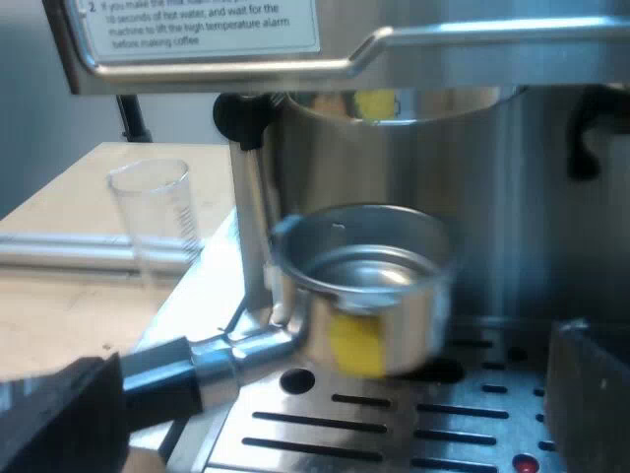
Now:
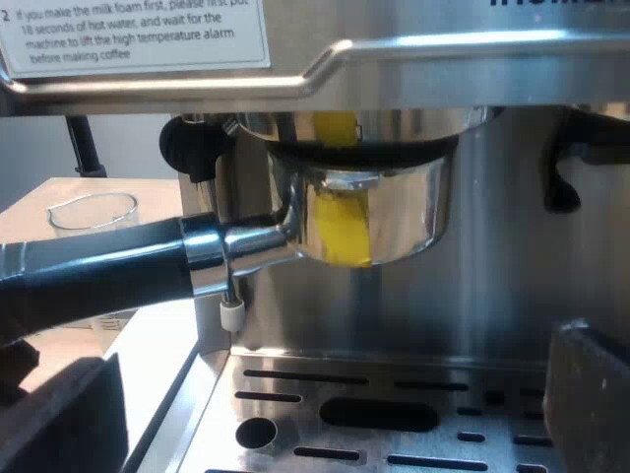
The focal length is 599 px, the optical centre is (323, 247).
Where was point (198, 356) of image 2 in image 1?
[244, 312]
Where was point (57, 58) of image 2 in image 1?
[136, 44]
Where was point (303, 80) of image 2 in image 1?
[348, 63]
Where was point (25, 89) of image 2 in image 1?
[108, 71]
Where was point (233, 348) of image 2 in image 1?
[275, 308]
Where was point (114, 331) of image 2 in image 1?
[166, 292]
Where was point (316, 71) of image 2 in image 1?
[360, 55]
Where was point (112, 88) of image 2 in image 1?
[183, 70]
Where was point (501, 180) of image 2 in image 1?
[532, 151]
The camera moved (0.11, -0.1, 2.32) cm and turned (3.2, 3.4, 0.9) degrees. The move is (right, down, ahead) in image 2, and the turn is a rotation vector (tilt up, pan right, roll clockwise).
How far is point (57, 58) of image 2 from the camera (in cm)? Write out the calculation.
Same point in image 1: (136, 44)
Lens distortion: small
Without the rotation = (136, 44) rotated by (-3.2, -3.4, -0.9) degrees = (97, 80)
Parallax in x = 97 - 57 = 40 px
Pixels from centre = 97 - 323 = -226 px
Depth = (focal length * move right - pixels from centre * move ahead) / parallax = (599 * 0.11 - (-226) * 2.32) / 40 = (65.89 - (-524.32)) / 40 = 590.21 / 40 = 14.8 cm
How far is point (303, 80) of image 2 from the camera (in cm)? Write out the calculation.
Same point in image 1: (348, 63)
Lens distortion: small
Without the rotation = (348, 63) rotated by (-3.2, -3.4, -0.9) degrees = (310, 99)
Parallax in y = 99 - 80 = 19 px
Pixels from centre = 99 - 247 = -148 px
Depth = (focal length * move down - pixels from centre * move ahead) / parallax = (599 * (-0.1) - (-148) * 2.32) / 19 = (-59.9 - (-343.36)) / 19 = 283.46 / 19 = 14.9 cm
